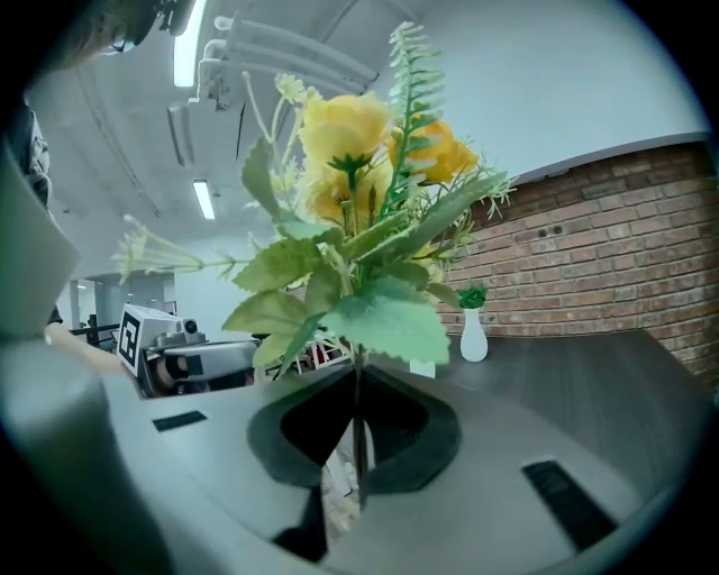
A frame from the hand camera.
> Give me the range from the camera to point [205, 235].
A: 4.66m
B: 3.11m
B
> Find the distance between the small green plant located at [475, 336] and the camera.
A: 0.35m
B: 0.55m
B
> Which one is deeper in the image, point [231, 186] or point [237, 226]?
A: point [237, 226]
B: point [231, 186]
A
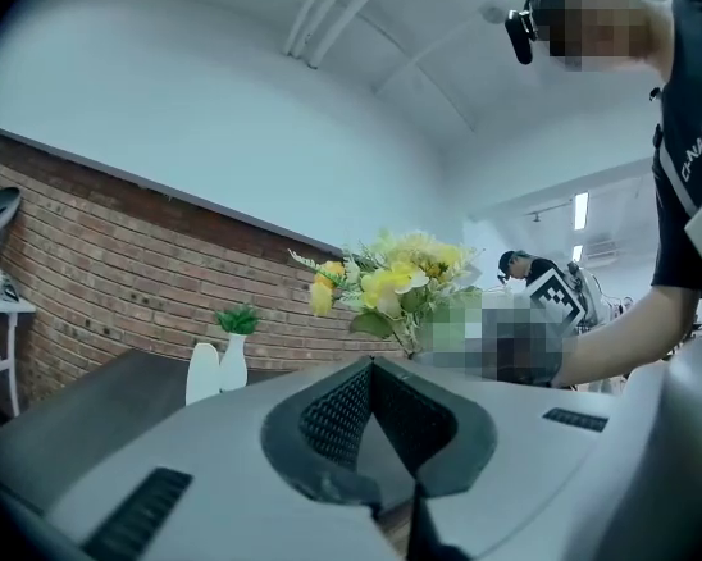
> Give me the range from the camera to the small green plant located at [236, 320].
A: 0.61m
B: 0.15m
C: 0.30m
A
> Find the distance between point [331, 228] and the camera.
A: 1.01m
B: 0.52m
A
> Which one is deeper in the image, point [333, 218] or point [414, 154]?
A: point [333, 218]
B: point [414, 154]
B
